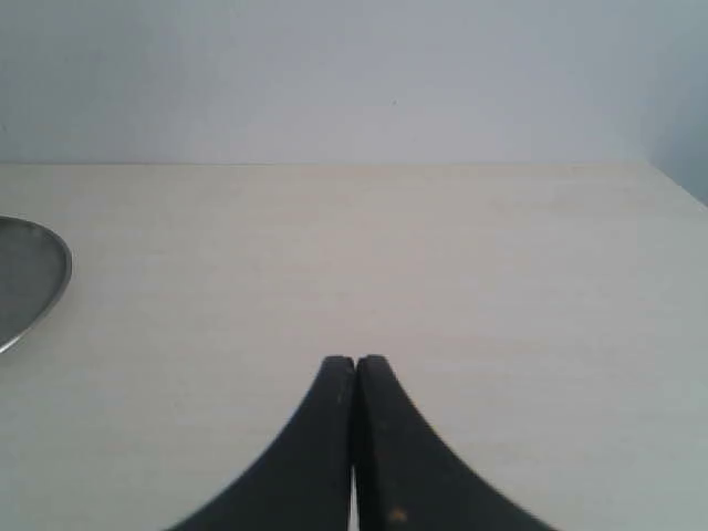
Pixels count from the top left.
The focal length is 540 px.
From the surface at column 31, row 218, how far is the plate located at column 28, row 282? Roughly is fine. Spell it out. Thirteen centimetres
